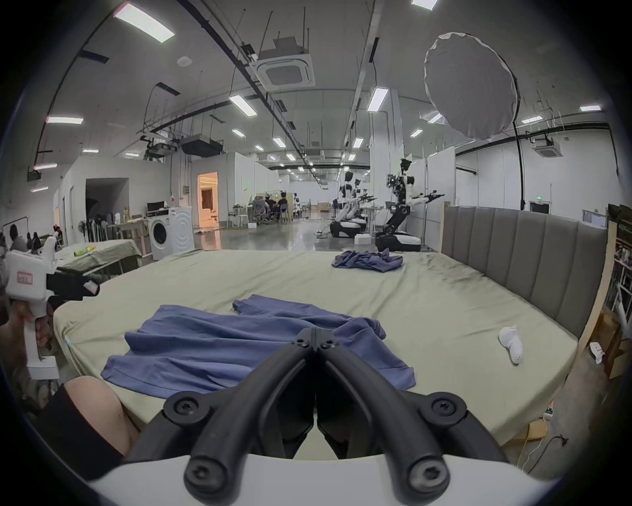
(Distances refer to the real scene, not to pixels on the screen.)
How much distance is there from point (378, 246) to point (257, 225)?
5323mm

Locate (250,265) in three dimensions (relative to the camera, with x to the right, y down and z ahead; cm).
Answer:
(-33.3, 6.0, 92.4)

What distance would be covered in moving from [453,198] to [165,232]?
14.489 ft

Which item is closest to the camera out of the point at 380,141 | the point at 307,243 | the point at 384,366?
the point at 384,366

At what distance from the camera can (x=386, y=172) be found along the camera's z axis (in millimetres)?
5708

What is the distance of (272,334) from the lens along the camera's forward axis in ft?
1.308

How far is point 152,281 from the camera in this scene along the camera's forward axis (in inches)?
25.83

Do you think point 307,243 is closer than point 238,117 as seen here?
Yes

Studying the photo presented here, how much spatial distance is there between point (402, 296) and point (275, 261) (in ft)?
2.207

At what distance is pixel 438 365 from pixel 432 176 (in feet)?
11.619

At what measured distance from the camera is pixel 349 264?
90.1 centimetres

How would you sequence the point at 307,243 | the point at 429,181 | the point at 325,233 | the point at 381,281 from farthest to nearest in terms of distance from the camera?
the point at 325,233 → the point at 307,243 → the point at 429,181 → the point at 381,281

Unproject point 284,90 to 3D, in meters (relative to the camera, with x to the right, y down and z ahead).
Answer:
(-1.143, -5.998, 5.131)

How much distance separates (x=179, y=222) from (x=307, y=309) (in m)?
2.966

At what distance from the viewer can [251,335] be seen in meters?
0.385

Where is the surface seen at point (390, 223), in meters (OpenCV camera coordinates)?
(1.142, -0.458, 2.716)

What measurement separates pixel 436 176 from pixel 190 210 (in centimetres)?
429.4

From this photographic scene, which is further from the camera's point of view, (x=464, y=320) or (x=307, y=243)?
(x=307, y=243)

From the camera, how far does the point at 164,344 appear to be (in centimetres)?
29.5

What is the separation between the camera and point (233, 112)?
578.3 centimetres

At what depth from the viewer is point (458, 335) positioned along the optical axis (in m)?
0.357

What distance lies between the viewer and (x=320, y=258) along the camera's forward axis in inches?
42.15
